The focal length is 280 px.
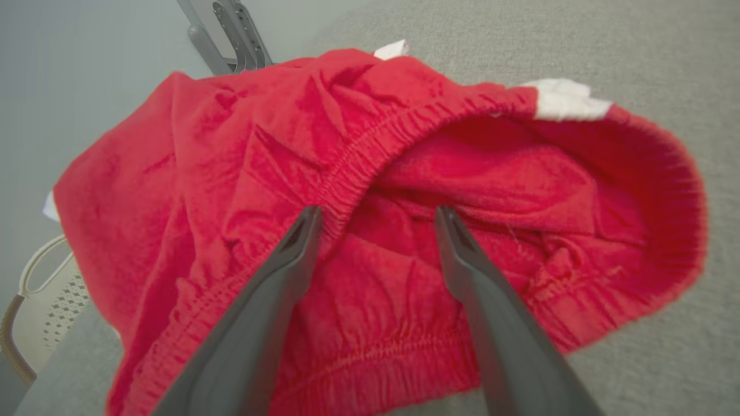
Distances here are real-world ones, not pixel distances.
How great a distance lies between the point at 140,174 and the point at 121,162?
0.54 inches

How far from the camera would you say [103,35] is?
447 mm

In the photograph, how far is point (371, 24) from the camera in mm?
269

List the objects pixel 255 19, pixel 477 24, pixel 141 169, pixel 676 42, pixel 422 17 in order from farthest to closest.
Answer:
pixel 255 19 > pixel 422 17 > pixel 477 24 > pixel 676 42 > pixel 141 169

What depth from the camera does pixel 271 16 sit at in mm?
675

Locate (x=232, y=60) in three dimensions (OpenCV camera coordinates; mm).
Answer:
(-353, -346, 700)

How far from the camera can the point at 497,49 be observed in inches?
7.38

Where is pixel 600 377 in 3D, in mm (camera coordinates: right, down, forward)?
(68, 54, 81)

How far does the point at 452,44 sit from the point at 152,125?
0.196 meters

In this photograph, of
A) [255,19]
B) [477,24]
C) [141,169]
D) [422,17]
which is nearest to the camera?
[141,169]

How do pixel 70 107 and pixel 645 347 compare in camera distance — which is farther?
pixel 70 107

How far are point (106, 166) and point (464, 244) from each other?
0.159 metres

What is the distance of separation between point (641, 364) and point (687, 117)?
12.0cm

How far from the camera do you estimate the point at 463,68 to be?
181 millimetres

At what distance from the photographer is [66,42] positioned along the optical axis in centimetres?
40.4

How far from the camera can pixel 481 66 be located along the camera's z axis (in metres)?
0.179

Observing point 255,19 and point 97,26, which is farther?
point 255,19

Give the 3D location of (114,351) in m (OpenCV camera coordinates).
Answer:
(-0.119, 0.071, 0.123)

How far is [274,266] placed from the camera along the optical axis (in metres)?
0.076

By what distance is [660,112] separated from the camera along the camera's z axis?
130mm

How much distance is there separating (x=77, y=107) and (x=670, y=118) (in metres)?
0.708

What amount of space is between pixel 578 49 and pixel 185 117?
0.225 metres
